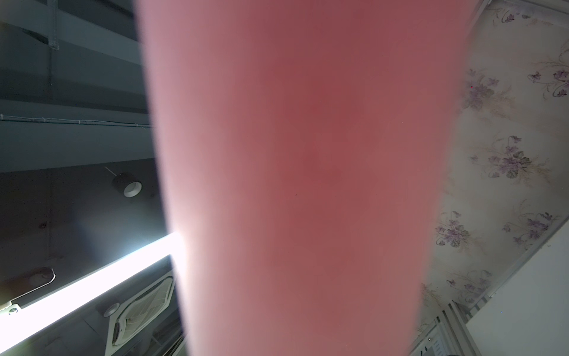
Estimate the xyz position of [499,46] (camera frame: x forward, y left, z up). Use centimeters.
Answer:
(51.1, -54.8, 31.2)

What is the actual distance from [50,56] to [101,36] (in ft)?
1.514

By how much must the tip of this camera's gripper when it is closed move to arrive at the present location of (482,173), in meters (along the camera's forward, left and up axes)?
(0.469, -0.555, 0.058)

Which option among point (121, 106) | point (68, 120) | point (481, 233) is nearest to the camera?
point (481, 233)

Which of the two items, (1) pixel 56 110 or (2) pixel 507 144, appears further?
(1) pixel 56 110

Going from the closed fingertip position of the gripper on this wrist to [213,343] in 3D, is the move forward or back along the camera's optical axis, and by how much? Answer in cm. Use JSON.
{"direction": "back", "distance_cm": 3.4}

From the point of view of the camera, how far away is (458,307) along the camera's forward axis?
620 millimetres

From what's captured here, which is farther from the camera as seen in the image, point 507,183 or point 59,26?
point 59,26

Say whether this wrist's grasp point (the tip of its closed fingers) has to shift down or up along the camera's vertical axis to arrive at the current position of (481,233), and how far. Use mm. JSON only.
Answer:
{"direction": "down", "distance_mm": 104}

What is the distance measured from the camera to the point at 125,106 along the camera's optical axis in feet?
6.995

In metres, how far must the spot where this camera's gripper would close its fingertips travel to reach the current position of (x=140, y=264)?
0.709

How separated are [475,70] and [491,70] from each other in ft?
0.114

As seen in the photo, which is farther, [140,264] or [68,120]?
[68,120]

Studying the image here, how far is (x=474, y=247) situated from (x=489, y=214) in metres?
0.099

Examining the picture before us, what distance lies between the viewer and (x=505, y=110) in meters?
0.527

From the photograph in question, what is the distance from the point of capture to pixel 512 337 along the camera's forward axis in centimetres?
43.3

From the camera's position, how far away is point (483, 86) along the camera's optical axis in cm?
53.6

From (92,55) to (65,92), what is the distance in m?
0.369

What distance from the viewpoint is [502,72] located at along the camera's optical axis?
518mm

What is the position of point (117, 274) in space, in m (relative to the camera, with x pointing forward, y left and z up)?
(0.555, 0.471, -0.253)

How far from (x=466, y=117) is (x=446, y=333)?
593 mm

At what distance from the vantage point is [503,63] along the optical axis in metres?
0.514

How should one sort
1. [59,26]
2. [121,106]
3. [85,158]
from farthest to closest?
[121,106] → [85,158] → [59,26]

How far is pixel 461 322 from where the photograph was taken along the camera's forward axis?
56.7 cm

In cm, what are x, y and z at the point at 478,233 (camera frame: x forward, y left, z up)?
(58.7, -56.5, -15.7)

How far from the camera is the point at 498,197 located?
1.828 ft

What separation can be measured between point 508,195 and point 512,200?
0.015 meters
